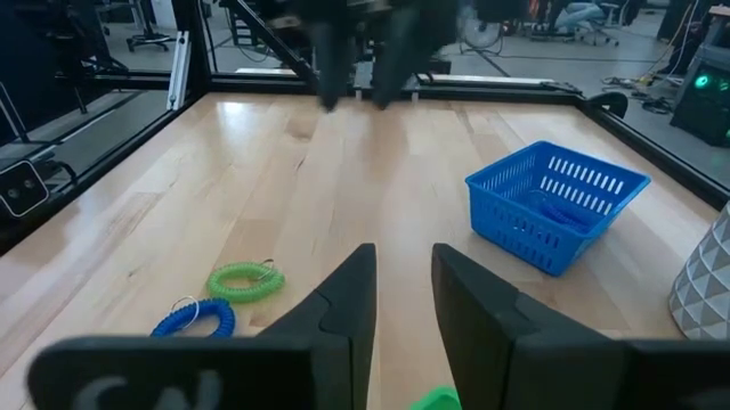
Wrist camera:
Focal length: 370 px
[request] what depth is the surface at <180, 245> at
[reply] 34.3 cm
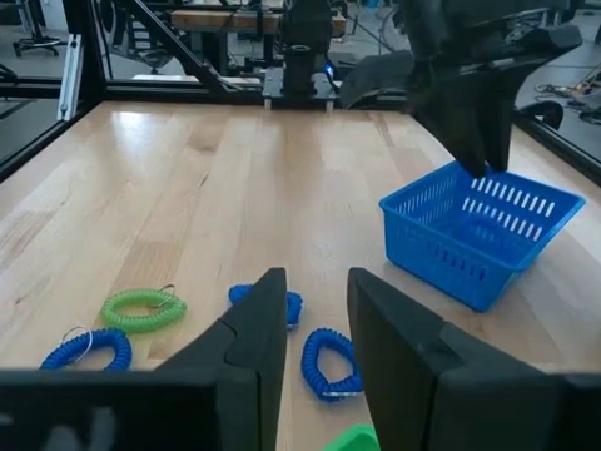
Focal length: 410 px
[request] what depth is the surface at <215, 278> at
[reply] 33.5 cm
